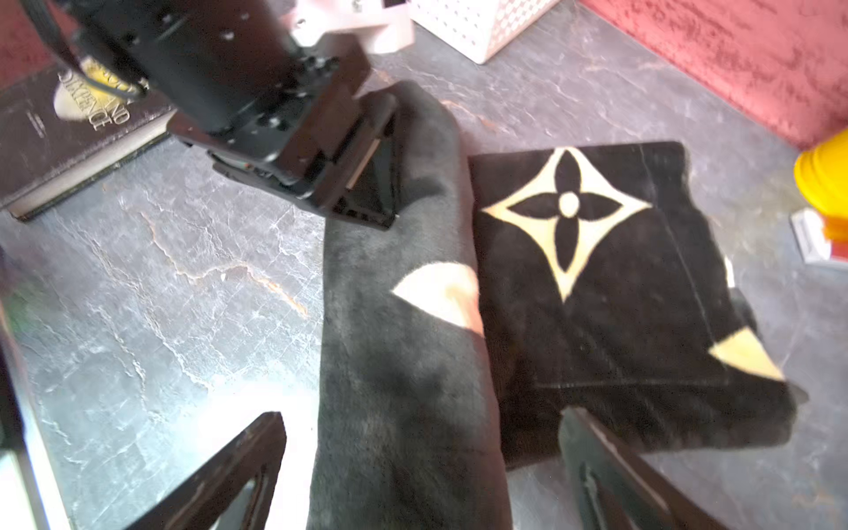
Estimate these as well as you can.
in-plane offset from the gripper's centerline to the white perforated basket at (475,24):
Right 6 centimeters, up 16 centimeters
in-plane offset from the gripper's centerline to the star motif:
Right 14 centimeters, up 1 centimeter
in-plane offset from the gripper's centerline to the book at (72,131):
Left 34 centimeters, up 6 centimeters
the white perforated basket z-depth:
33 centimeters
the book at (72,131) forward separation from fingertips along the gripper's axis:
25 centimeters
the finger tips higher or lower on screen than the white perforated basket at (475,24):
Lower
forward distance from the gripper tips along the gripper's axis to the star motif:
21 centimeters
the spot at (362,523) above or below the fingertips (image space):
Below
